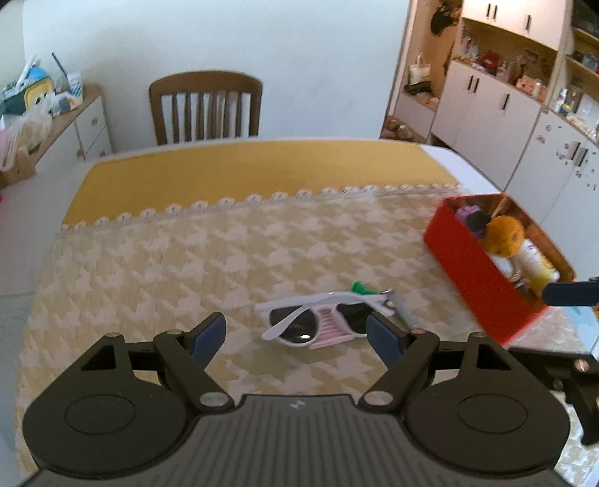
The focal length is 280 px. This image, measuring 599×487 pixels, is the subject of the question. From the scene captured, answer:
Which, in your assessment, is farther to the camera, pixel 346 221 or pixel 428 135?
pixel 428 135

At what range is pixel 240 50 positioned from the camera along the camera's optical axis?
0.852 m

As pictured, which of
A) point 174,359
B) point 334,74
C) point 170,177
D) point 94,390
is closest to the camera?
point 94,390

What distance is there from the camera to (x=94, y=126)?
720 mm

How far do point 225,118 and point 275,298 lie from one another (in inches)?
35.90

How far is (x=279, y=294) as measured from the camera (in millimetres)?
264

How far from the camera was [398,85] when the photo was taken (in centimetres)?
252.8

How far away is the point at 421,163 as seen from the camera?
1.643ft

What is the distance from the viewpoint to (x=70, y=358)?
181 millimetres

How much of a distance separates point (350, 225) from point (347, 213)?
0.023 metres

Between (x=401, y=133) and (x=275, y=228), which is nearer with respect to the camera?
(x=275, y=228)

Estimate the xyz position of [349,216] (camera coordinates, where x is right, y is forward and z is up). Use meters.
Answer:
(0.068, 0.356, 0.043)

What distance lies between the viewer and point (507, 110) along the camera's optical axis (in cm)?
145.5

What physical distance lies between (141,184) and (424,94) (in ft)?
9.841

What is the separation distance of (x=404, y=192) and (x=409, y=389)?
39.7 centimetres

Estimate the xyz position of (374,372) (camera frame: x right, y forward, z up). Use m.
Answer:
(0.066, 0.217, -0.105)

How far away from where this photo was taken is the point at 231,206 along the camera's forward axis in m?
0.344

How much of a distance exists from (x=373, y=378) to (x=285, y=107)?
1142 millimetres

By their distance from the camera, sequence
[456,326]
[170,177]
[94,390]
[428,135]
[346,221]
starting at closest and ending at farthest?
1. [94,390]
2. [456,326]
3. [346,221]
4. [170,177]
5. [428,135]

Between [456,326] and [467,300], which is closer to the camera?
[456,326]

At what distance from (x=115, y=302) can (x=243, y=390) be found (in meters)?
0.153

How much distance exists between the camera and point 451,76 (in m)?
1.857

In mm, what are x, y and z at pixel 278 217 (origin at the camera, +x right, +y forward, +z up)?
(-23, 340, 39)
